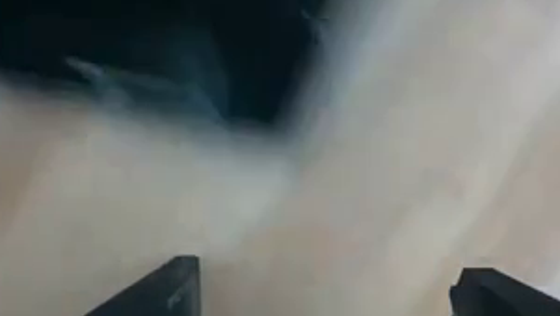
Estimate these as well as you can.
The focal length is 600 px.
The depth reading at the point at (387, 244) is 0.152 metres.
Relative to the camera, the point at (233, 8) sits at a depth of 0.122 metres.
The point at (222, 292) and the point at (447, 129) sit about 0.071 metres from each other.
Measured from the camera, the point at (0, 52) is 0.102 metres away.
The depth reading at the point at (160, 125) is 0.118 metres.
